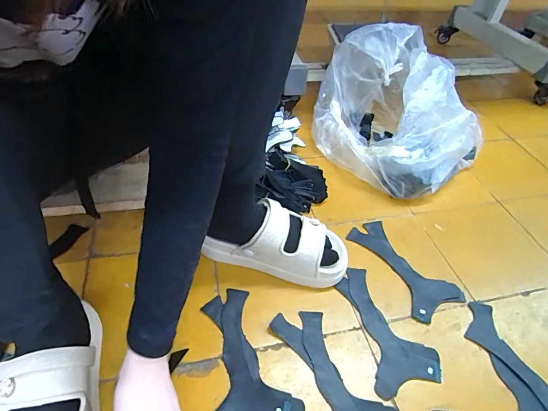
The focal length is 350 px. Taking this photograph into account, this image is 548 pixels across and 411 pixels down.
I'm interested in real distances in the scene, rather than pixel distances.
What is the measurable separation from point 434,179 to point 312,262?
0.337 m

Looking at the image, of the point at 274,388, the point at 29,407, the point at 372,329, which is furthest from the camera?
the point at 372,329

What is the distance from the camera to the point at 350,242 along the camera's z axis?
2.069 feet

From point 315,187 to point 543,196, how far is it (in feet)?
1.802

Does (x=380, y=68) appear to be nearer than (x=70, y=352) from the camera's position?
No

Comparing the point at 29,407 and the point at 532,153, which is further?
the point at 532,153

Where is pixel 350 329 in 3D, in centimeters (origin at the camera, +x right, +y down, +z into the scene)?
(11.3, 18.4, 51.9)

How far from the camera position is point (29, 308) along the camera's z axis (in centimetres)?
31.7

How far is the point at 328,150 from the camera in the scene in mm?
781

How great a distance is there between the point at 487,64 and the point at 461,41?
0.653ft

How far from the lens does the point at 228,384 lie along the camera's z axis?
0.456m

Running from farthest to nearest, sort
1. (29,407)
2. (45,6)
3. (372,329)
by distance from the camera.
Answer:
(372,329) → (29,407) → (45,6)

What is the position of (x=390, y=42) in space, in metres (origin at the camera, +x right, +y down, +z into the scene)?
(0.253, -0.352, 0.760)

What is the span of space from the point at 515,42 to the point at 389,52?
526 millimetres

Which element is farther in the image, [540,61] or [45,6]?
[540,61]

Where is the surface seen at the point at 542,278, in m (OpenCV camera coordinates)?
(0.465, 0.127, 0.609)

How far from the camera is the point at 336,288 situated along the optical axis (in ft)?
1.860

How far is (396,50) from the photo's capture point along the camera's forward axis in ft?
2.512

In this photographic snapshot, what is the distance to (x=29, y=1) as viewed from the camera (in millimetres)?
223

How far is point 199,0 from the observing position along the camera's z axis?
0.270m

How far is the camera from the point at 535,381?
1.548 feet

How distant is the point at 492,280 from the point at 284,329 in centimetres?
36.3

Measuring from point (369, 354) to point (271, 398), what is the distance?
0.150m
